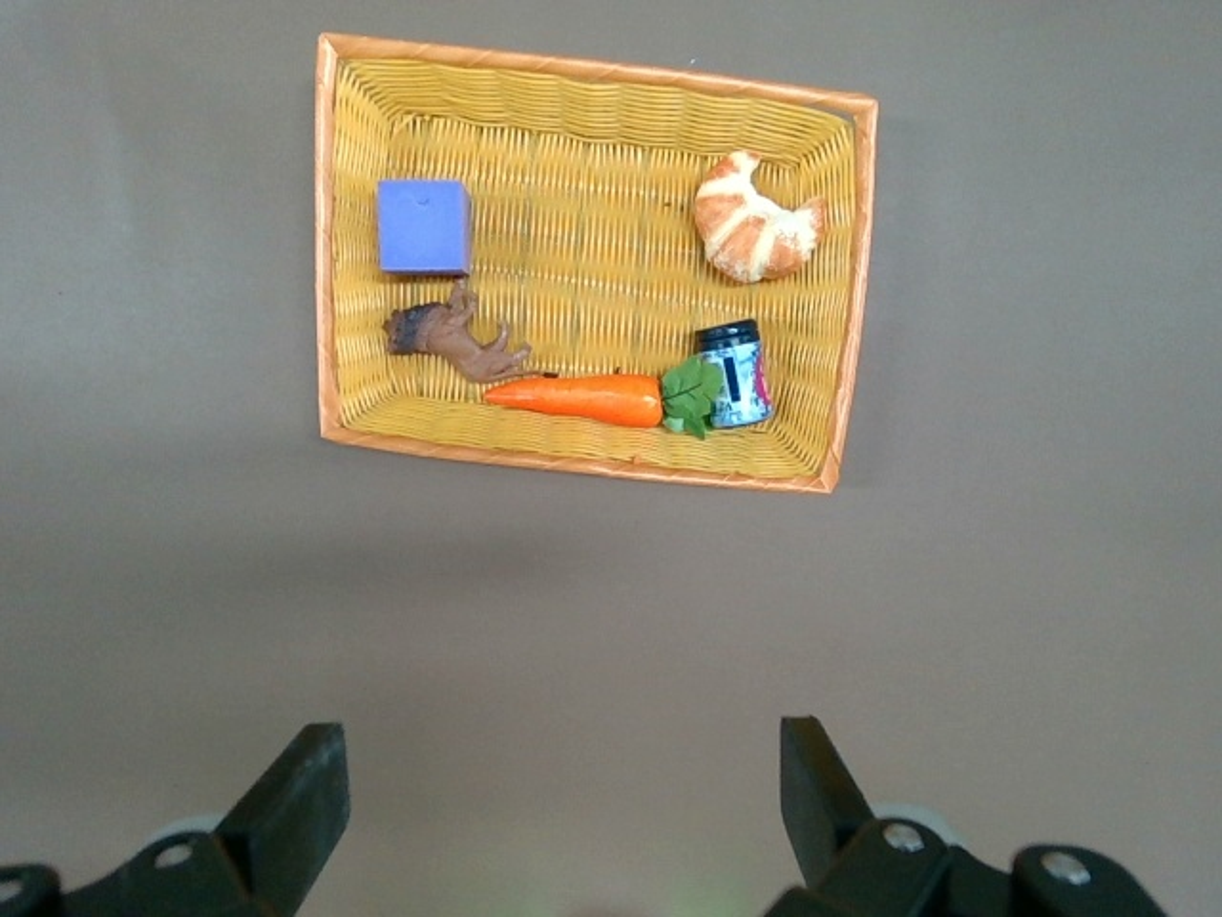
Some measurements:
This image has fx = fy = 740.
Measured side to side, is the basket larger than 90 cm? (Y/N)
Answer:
N
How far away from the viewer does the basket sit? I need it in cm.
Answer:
57.6
